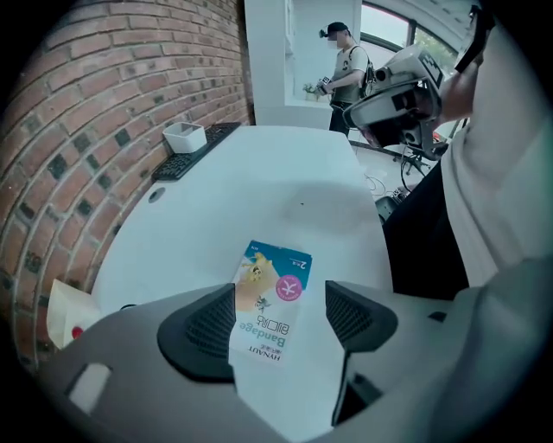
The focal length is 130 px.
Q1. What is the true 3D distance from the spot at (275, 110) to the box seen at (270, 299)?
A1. 1174 millimetres

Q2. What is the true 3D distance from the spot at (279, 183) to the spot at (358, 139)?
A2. 2605 millimetres

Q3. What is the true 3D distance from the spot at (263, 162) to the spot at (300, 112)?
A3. 853 millimetres

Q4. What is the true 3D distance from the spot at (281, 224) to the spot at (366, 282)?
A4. 163 millimetres

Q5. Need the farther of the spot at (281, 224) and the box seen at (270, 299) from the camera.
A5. the spot at (281, 224)

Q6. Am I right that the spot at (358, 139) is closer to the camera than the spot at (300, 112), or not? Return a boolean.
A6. false

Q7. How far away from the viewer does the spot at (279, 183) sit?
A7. 282 millimetres

